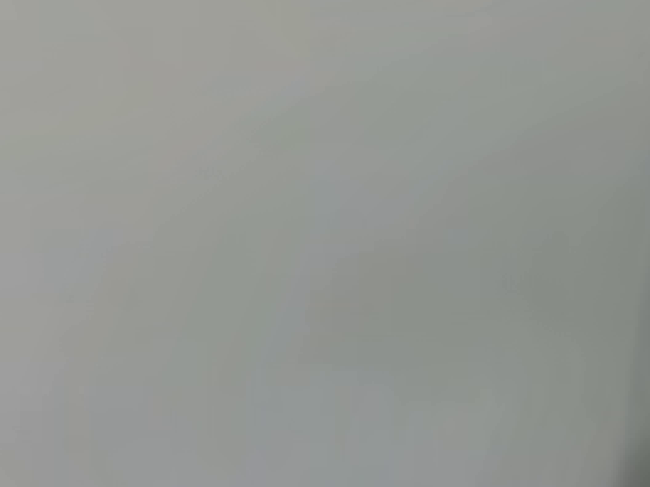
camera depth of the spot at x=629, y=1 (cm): 19.9
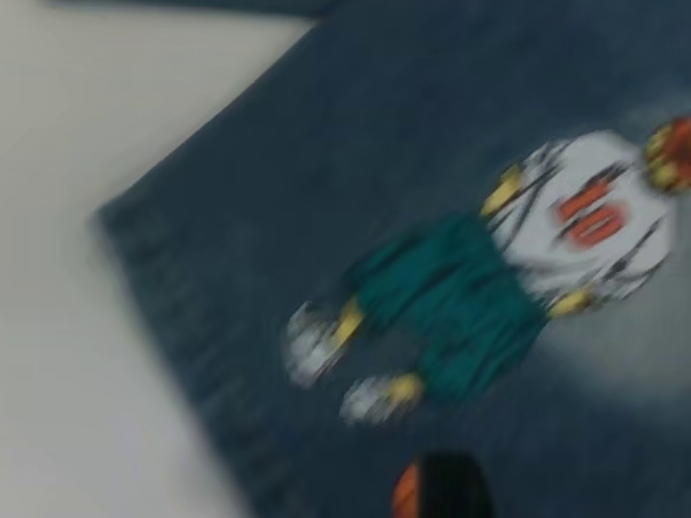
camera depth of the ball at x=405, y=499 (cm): 32.2
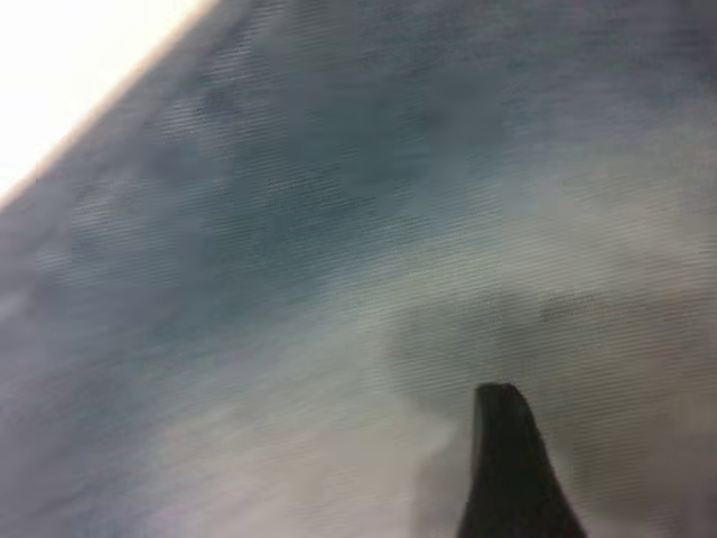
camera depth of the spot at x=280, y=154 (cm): 15.9
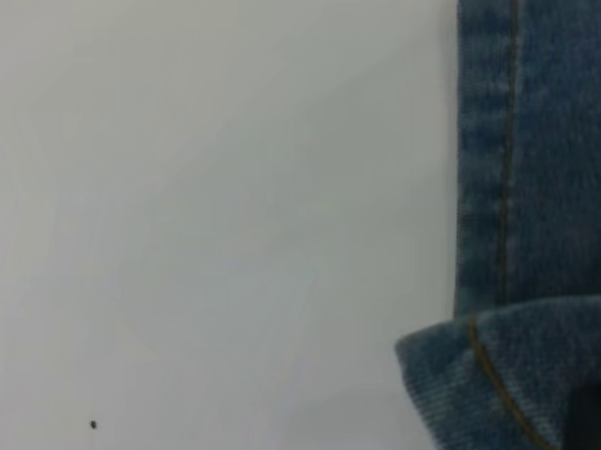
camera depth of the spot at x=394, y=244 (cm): 22.0
